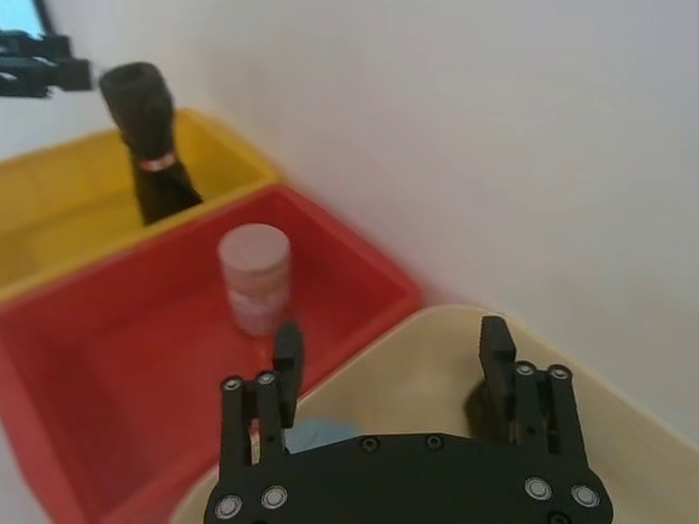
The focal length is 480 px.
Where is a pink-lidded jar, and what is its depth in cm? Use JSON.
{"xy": [254, 252], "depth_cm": 33.4}
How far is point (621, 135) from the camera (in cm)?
22.2
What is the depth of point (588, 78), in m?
0.22
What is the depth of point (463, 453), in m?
0.11
